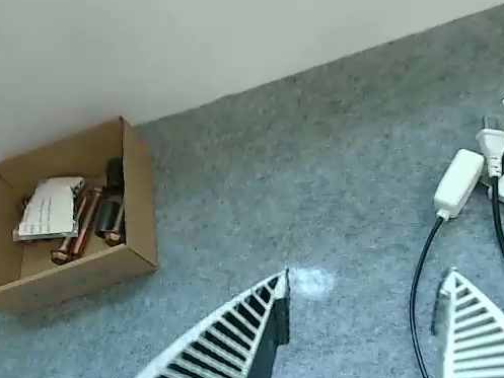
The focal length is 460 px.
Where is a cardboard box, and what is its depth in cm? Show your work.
Location: (70, 231)
Opposite edges: (40, 147), (90, 292)
Span in the image = sqrt((90 - 40)^2 + (292 - 147)^2) = 153 px
True span ≈ 16.7 cm
Distance = focal length * true span / span in the image = 460 * 16.7 / 153 = 50.2 cm
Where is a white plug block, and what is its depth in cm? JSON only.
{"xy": [457, 185], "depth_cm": 37.7}
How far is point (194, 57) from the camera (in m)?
0.484
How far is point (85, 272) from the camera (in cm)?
42.5
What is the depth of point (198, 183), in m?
0.505
